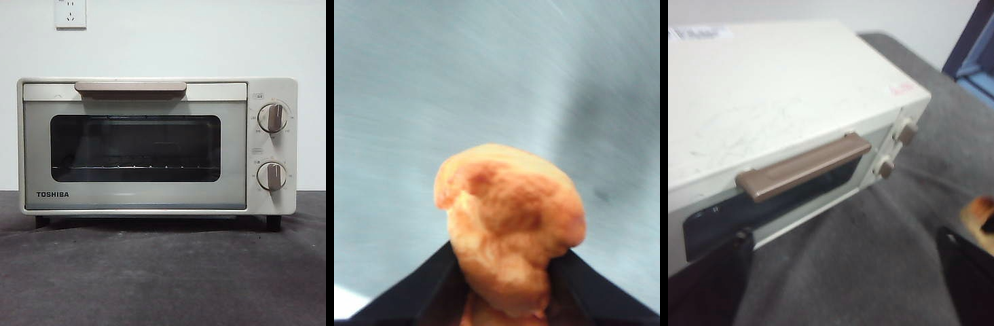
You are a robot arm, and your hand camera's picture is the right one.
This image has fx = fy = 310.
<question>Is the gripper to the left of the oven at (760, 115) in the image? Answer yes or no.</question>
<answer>No</answer>
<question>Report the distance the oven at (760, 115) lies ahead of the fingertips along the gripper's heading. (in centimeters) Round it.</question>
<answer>About 17 centimeters</answer>
